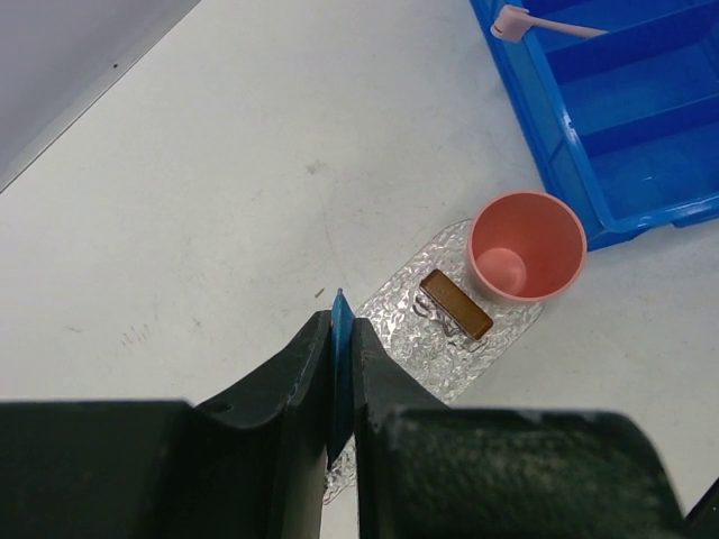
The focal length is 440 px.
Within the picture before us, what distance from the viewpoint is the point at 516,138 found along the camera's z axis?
43.2 cm

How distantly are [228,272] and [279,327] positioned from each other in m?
0.077

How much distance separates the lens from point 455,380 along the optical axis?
1.277 feet

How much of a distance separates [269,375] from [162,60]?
1.764 ft

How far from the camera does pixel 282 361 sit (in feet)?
0.328

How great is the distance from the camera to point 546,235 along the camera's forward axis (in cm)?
33.8

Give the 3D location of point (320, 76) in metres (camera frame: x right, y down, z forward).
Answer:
(-0.039, -0.213, 0.475)

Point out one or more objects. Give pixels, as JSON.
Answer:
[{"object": "light blue toothpaste", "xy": [340, 362]}]

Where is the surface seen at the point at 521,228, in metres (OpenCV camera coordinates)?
(0.133, -0.037, 0.355)

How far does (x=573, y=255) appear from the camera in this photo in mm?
306

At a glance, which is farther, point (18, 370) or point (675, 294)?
point (18, 370)

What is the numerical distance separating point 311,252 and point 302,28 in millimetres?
261

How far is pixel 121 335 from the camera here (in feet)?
1.444

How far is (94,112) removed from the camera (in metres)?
0.504

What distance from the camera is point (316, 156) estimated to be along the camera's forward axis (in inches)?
17.93

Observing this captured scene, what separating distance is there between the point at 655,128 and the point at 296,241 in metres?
0.342

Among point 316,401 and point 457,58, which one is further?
point 457,58
